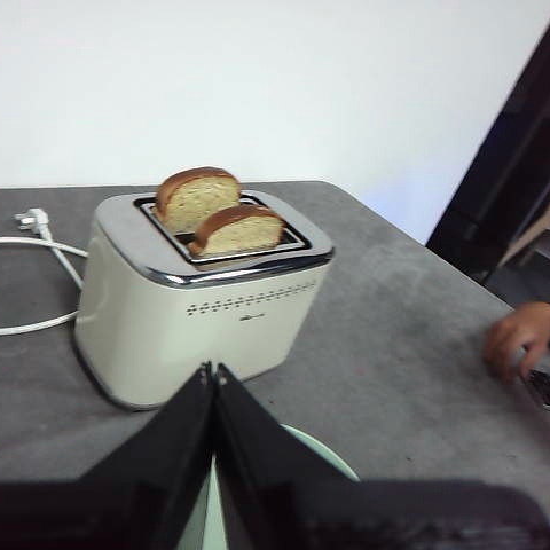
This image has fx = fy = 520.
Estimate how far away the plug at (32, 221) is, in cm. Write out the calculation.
Actual size ≈ 4.2 cm
Opposite edges: (20, 227), (47, 215)
Size in pixels = √((47 - 20)² + (227 - 215)²) = 30 px
Depth = focal length · actual size / size in pixels = 520 · 4.2 / 30 = 72.8 cm
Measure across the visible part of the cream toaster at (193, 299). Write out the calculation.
Actual size ≈ 24.7 cm
Opposite edges: (81, 302), (313, 297)
Size in pixels = √((313 - 81)² + (302 - 297)²) = 232 px
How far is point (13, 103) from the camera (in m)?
0.774
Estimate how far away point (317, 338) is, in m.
0.731
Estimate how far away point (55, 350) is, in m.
0.582
